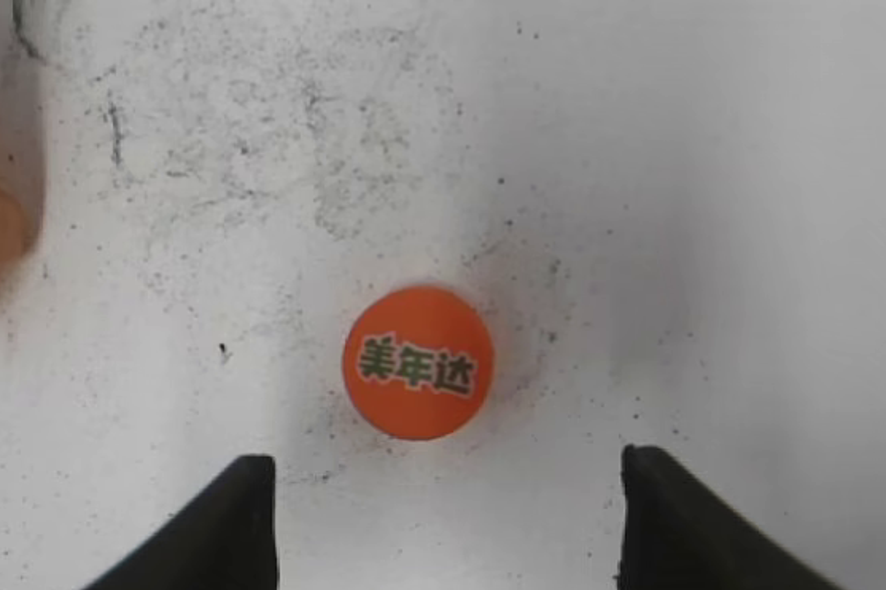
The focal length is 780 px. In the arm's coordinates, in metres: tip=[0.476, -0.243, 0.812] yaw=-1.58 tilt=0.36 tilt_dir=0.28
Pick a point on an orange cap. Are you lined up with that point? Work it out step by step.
Orange cap: at (417, 361)
Spot straight below the gripper: (465, 464)
Offset right in the picture ≈ -0.008 m
Offset up in the picture ≈ 0.022 m
Picture right, in the arm's axes = (cos(yaw), sin(yaw)) = (cos(-1.58), sin(-1.58)) = (-0.009, -1.000)
Picture up, in the arm's axes = (-sin(yaw), cos(yaw)) = (1.000, -0.009)
Move = offset right · picture right + offset up · picture up = -0.008 · (-0.009, -1.000) + 0.022 · (1.000, -0.009) = (0.022, 0.008) m
Target = tip + move = (0.476, -0.243) + (0.022, 0.008) = (0.498, -0.235) m
Length of the move = √(0.022² + 0.008²) = 0.023 m
Lined up (within 0.02 m)? 0.023 ≥ 0.02, so no
